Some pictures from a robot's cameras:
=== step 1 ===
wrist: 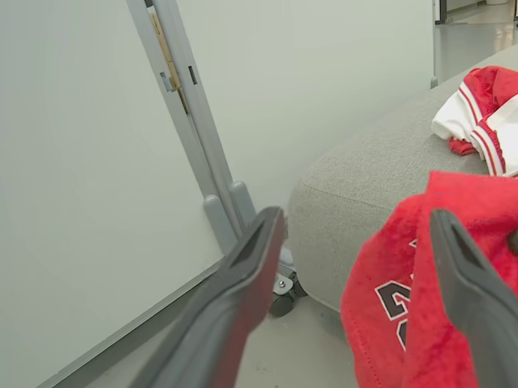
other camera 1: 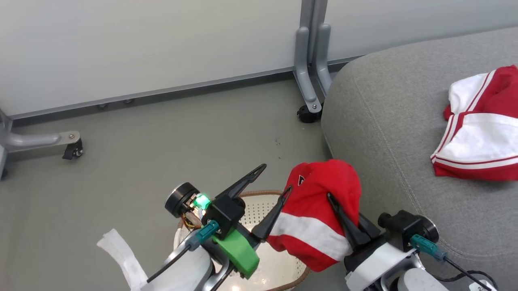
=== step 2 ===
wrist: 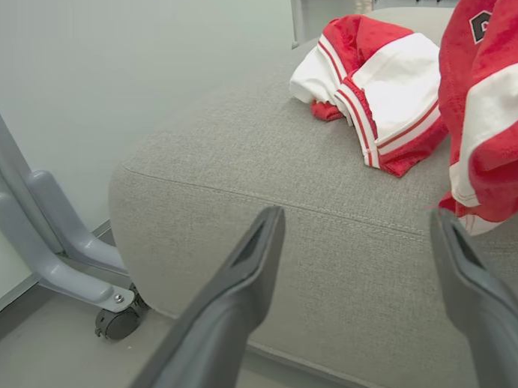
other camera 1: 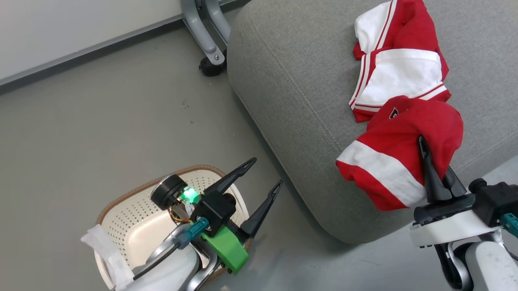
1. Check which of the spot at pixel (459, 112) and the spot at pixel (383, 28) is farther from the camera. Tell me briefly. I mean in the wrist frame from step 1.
The spot at pixel (383, 28) is further away.
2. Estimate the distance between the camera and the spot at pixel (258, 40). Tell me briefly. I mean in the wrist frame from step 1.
The camera is 82.6 cm from the spot at pixel (258, 40).
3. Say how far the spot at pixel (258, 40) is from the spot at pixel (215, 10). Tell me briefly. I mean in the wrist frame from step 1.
It's about 11.0 cm.
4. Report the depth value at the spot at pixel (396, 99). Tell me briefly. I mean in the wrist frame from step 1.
The depth is 118.8 cm.
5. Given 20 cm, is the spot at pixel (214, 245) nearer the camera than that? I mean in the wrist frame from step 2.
Nope.
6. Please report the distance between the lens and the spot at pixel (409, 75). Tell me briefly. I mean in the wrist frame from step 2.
I'd say 35.2 cm.
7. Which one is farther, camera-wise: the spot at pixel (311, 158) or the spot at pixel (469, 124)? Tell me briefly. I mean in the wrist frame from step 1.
Looks like the spot at pixel (311, 158).
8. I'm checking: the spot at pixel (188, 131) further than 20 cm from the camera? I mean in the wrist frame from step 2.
Yep.
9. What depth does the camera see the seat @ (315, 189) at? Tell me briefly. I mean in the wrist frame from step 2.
Its depth is about 35.8 cm.
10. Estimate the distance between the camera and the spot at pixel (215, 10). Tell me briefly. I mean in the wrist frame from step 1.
That's 75.7 cm.
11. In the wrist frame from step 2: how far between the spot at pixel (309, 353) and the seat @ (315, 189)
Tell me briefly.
About 20.3 cm, straight-line.
